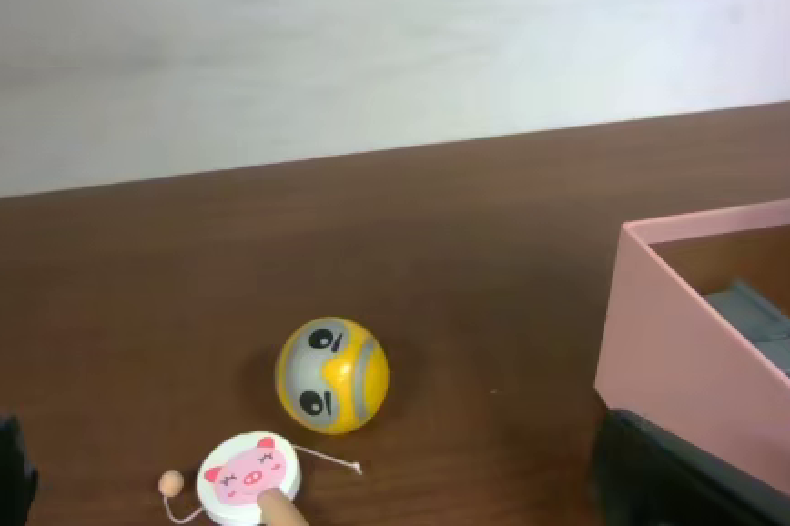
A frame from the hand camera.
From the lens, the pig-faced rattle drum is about 28.3 centimeters away.
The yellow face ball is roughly 5.5 centimeters across.
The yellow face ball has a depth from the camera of 28.2 centimeters.
